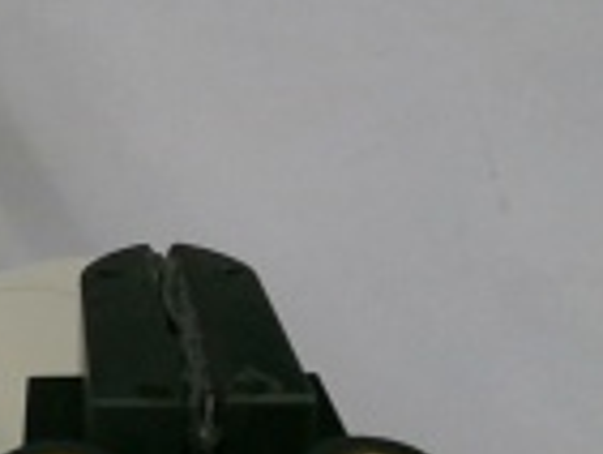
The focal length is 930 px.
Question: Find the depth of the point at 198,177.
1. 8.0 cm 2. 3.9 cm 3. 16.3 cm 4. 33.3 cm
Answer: 4. 33.3 cm

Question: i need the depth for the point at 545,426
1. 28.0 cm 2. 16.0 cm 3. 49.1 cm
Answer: 1. 28.0 cm

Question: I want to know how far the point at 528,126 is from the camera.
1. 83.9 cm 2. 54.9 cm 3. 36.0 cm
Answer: 3. 36.0 cm

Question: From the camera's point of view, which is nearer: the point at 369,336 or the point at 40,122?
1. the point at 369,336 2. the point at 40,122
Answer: 1. the point at 369,336

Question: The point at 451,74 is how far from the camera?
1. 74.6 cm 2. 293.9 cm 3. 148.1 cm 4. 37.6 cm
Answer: 4. 37.6 cm

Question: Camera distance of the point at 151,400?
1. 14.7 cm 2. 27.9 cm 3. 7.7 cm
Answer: 3. 7.7 cm

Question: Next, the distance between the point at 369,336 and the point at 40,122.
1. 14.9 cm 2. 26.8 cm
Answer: 1. 14.9 cm

